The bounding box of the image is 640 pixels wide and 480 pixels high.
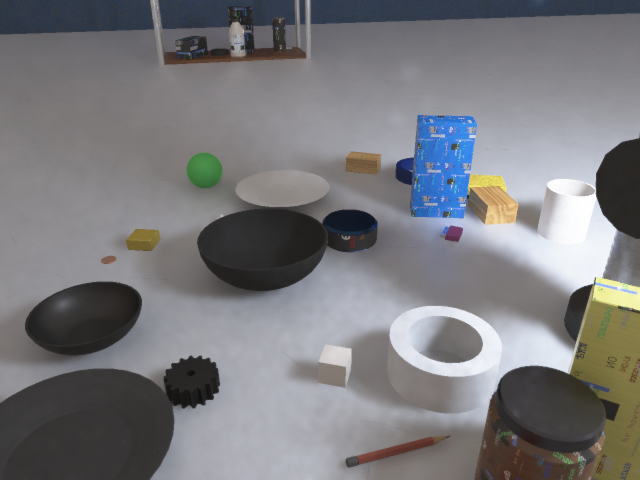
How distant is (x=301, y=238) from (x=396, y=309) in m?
0.19

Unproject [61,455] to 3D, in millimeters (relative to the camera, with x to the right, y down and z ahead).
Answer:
(-231, 192, 477)

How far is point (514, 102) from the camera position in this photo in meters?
1.57

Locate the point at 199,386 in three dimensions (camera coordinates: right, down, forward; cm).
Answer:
(-11.9, 14.4, 52.6)

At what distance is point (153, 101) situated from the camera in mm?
1595

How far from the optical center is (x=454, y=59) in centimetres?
217.5

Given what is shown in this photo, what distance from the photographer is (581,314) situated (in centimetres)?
60.5

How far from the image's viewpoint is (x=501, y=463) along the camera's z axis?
0.40m

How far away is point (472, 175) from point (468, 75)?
1.05 metres

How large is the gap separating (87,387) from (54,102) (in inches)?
51.74

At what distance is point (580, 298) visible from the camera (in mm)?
633

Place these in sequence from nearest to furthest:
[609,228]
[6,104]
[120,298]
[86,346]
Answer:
1. [86,346]
2. [120,298]
3. [609,228]
4. [6,104]

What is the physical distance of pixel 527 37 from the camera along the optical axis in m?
2.70

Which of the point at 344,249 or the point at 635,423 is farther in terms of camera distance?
the point at 344,249

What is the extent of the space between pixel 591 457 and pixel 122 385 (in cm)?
42.1

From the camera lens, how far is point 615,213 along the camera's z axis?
0.54m

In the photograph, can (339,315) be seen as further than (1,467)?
Yes
